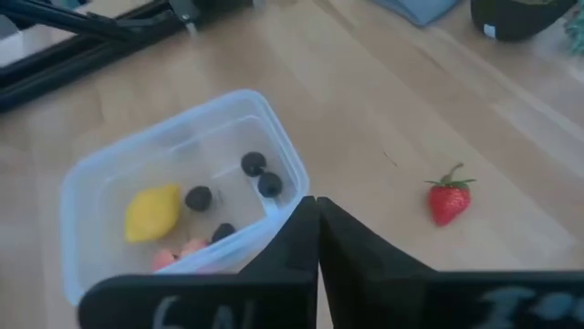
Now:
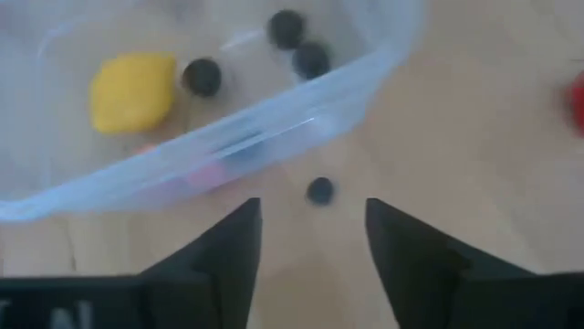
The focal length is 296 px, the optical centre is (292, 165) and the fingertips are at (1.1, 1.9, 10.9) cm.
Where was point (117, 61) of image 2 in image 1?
[143, 195]
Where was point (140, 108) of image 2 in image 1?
[157, 225]
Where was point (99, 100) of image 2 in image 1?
[128, 220]
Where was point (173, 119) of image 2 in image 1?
[178, 228]
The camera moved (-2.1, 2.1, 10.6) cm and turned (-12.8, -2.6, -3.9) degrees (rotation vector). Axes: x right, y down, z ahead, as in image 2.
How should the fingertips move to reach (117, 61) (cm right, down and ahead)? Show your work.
Match in image 1: (143, 195)
Lens distortion: small
Without the rotation = (143, 195) rotated by (12.8, 2.6, 3.9) degrees = (159, 119)
Disparity in y = 119 - 61 = 58 px
Pixels from centre = 119 - 165 = -46 px
Depth = (focal length · move down - pixels from centre · move ahead) / disparity = (296 · 2.1 - (-46) · 10.6) / 58 = (621.6 - (-487.6)) / 58 = 1109.2 / 58 = 19.1 cm
Right of the camera ≈ -11.5 cm
Down from the camera ≈ -6.8 cm
Offset = (right, down, depth) - fingertips = (-11.5, -6.8, 19.1) - (1.1, 1.9, 10.9) = (-12.6, -8.7, 8.2) cm
Would closing now pinch that exact spot? no
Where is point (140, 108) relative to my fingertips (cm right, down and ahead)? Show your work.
Match in image 1: (157, 225)
Lens distortion: small
Without the rotation = (157, 225) rotated by (12.8, 2.6, 3.9) degrees = (174, 149)
Disparity in y = 149 - 108 = 41 px
Pixels from centre = 149 - 165 = -16 px
Depth = (focal length · move down - pixels from centre · move ahead) / disparity = (296 · 2.1 - (-16) · 10.6) / 41 = (621.6 - (-169.6)) / 41 = 791.2 / 41 = 19.3 cm
Right of the camera = (x - centre x) · depth / focal length = (140 - 292) · 19.3 / 296 = -9.9 cm
Down from the camera = (y - centre y) · depth / focal length = (108 - 165) · 19.3 / 296 = -3.7 cm
Offset = (right, down, depth) - fingertips = (-9.9, -3.7, 19.3) - (1.1, 1.9, 10.9) = (-11.0, -5.6, 8.4) cm
Would closing now pinch that exact spot? no
